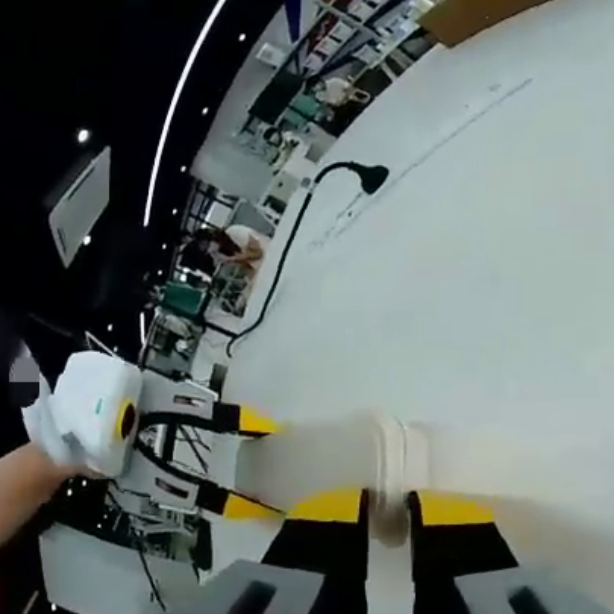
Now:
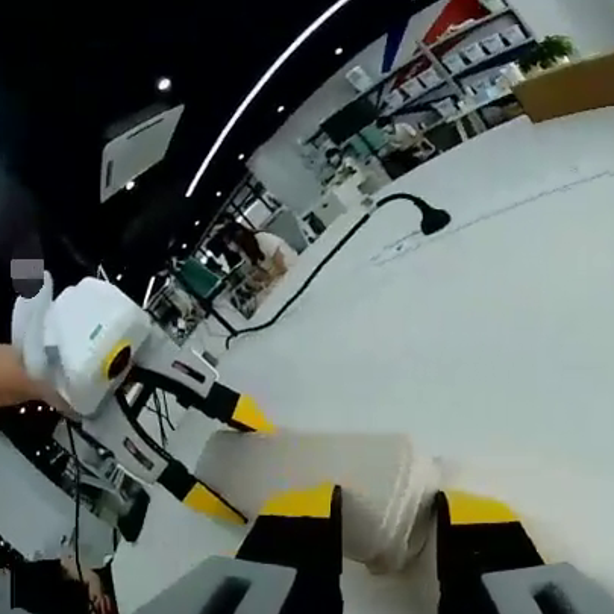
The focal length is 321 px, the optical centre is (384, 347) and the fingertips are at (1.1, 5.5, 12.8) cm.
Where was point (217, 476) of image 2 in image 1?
[251, 483]
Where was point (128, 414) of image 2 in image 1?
[152, 458]
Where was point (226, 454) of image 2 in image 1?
[254, 459]
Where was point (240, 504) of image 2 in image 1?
[277, 503]
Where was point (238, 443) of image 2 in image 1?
[262, 446]
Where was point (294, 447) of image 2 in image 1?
[304, 437]
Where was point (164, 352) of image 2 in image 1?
[163, 392]
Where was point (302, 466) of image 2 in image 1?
[314, 452]
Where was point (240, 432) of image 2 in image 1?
[257, 438]
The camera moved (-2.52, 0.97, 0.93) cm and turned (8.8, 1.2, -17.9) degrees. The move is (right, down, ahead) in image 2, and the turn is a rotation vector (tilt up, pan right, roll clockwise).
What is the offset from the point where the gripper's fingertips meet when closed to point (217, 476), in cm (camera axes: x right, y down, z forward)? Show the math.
In image 1: (251, 483)
Lens distortion: large, but it mostly cancels out here
Corrected for the turn = (251, 483) rotated by (-8.8, -1.2, 17.9) degrees = (187, 492)
Disparity in x = 187 - 217 = -30 px
Pixels from centre = 187 - 384 = -197 px
Depth = (focal length × move right - pixels from centre × move ahead) / disparity = (321 × (-2.52) - (-197) × 0.93) / (-30) = (-808.92 - (-183.21)) / (-30) = -625.71 / (-30) = 20.9 cm
Right of the camera ≈ -12.9 cm
Down from the camera ≈ 10.0 cm
Offset = (right, down, depth) - fingertips = (-12.9, 10.0, 20.9) - (1.1, 5.5, 12.8) = (-14.0, 4.5, 8.1) cm
Would the fingertips close on that exact spot? no
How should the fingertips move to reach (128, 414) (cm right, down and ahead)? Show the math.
In image 1: (152, 458)
Lens distortion: too large to triangulate
Depth ≈ 15.9 cm
Right of the camera ≈ -17.0 cm
Down from the camera ≈ 4.5 cm
Offset = (right, down, depth) - fingertips = (-17.0, 4.5, 15.9) - (1.1, 5.5, 12.8) = (-18.1, -1.0, 3.1) cm
Would the fingertips close on that exact spot? no
